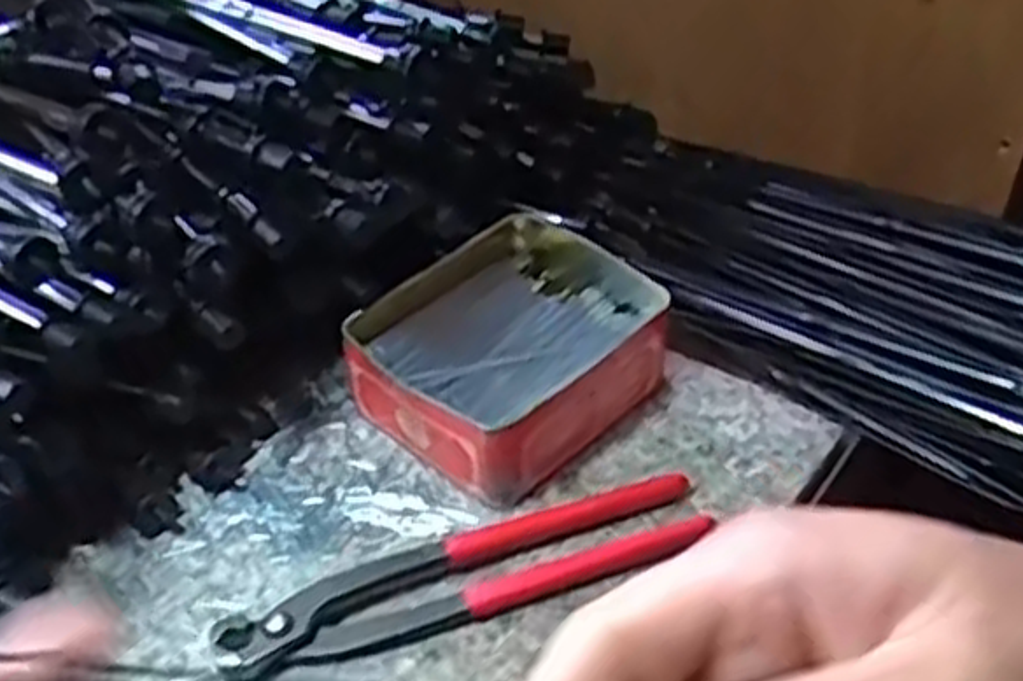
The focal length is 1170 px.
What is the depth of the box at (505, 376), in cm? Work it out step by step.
Edges: (396, 442), (618, 257)
True span ≈ 12.7 cm
Apparent span = sqrt((618 - 396)^2 + (442 - 257)^2) = 289 px
Depth = focal length * true span / apparent span = 1170 * 12.7 / 289 = 51.4 cm
